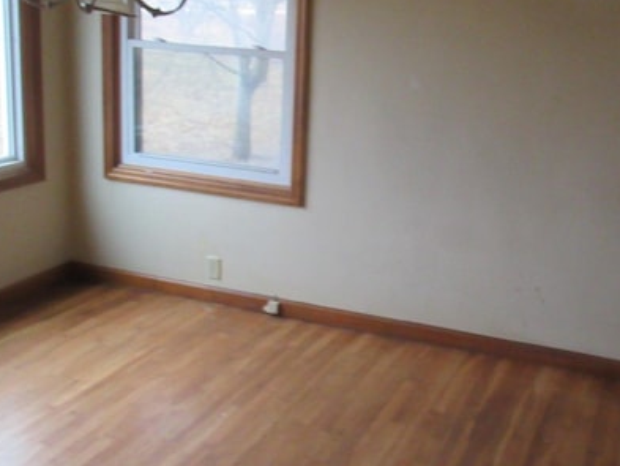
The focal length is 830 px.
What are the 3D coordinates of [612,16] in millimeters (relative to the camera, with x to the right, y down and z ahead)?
(1244, -889, 3324)

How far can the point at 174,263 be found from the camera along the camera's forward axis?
4485mm

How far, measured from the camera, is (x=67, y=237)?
15.4ft

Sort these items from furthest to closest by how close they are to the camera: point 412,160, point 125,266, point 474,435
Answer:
point 125,266, point 412,160, point 474,435

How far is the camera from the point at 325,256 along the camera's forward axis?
411cm

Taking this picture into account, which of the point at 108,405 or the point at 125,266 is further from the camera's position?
the point at 125,266

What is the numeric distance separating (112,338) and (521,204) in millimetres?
1973

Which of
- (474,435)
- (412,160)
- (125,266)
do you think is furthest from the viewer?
(125,266)

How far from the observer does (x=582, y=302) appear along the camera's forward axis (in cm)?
364

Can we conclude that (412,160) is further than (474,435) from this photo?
Yes

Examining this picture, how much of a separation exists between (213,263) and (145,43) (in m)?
1.18

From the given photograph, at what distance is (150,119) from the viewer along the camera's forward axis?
4443mm

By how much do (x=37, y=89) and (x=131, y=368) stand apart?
159cm

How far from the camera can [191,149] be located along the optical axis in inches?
172

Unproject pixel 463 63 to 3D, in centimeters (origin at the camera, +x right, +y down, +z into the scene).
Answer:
(68, -75, 362)

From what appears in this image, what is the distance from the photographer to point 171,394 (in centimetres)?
339

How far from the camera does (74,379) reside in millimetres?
3493

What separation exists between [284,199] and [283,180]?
0.10 m

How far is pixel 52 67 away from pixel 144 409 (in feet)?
6.63

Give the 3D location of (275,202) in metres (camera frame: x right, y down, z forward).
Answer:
(-0.17, -0.15, 4.15)

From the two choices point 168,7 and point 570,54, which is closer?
point 570,54

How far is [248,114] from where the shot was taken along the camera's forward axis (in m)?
4.18

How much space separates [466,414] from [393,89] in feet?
4.89
